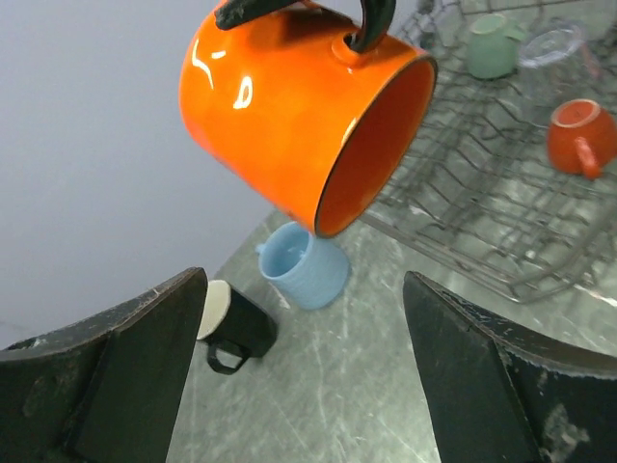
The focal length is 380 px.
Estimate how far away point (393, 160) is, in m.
0.20
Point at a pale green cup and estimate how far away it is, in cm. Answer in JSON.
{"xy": [496, 38], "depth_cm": 52.6}
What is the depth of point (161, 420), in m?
0.11
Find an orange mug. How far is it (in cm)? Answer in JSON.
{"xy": [309, 101], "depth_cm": 13.2}
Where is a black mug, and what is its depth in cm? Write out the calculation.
Location: (236, 327)
Edge pixels: (207, 358), (250, 300)
Size in pixels = √((250 - 207)² + (358 - 300)²) = 72 px
Physical size ≈ 9.2 cm
Depth = focal length × physical size / size in pixels = 380 × 9.2 / 72 = 48.6 cm
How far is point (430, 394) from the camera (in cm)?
13.2
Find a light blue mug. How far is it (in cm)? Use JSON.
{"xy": [305, 265], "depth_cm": 47.4}
